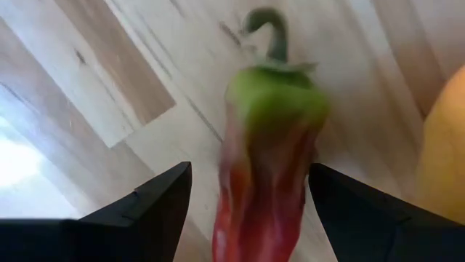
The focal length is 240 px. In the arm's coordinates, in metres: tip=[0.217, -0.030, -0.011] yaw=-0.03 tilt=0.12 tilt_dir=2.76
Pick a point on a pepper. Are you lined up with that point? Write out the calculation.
Pepper: at (262, 196)
Going straight down, the gripper lands at: (255, 173)
Error right in the picture ≈ 0.004 m
Error up in the picture ≈ -0.003 m
Picture right, in the arm's axes = (cos(yaw), sin(yaw)) = (cos(-0.03), sin(-0.03)) = (1.000, -0.030)
Picture up, in the arm's axes = (-sin(yaw), cos(yaw)) = (0.030, 1.000)
Move = error right * picture right + error up * picture up = 0.004 * (1.000, -0.030) + (-0.003) * (0.030, 1.000) = (0.004, -0.003) m
Goal = tip + move = (0.217, -0.030) + (0.004, -0.003) = (0.221, -0.033) m
Length of the move = sqrt(0.004^2 + (-0.003)^2) = 0.005 m
Lined up (within 0.02 m)? 0.005 < 0.02, so yes
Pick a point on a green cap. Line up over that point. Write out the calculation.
Green cap: at (276, 102)
Going straight down, the gripper lands at: (255, 173)
Error right in the picture ≈ 0.008 m
Error up in the picture ≈ 0.036 m
Picture right, in the arm's axes = (cos(yaw), sin(yaw)) = (cos(-0.03), sin(-0.03)) = (1.000, -0.030)
Picture up, in the arm's axes = (-sin(yaw), cos(yaw)) = (0.030, 1.000)
Move = error right * picture right + error up * picture up = 0.008 * (1.000, -0.030) + 0.036 * (0.030, 1.000) = (0.009, 0.036) m
Goal = tip + move = (0.217, -0.030) + (0.009, 0.036) = (0.226, 0.006) m
Length of the move = sqrt(0.009^2 + 0.036^2) = 0.037 m
Lined up before moving (within 0.02 m)? 0.037 >= 0.02, so no
